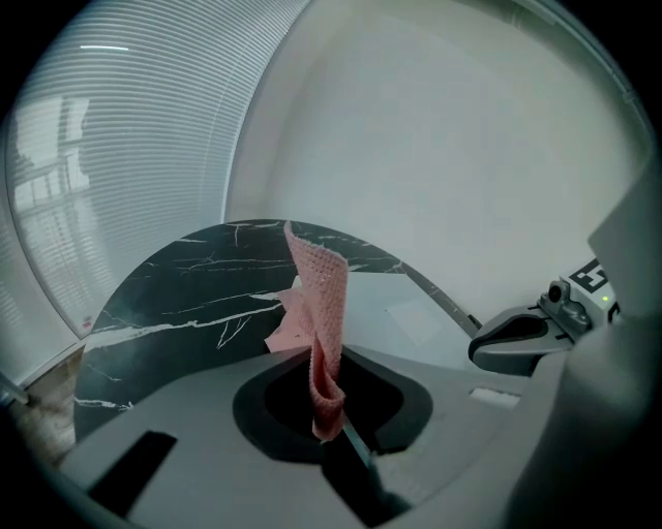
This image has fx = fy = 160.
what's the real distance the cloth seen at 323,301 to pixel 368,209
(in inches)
About 32.6 in
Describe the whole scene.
A gripper holds up a pink textured item above a round dark table with white veins. A flat pale rectangular item lies on the table, and another gripper-like device is at the right. Behind the table are a pale wall and a ribbed, shiny white surface.
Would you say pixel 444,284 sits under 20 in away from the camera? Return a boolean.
False
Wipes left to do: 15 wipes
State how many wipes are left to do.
15 wipes
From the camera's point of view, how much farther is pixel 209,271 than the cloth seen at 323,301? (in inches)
About 4.3 in
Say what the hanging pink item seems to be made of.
It seems to be made of soft, textured fabric.
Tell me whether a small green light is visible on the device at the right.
Yes, a small green light is visible on it.
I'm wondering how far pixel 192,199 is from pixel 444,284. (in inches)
About 56.4 in
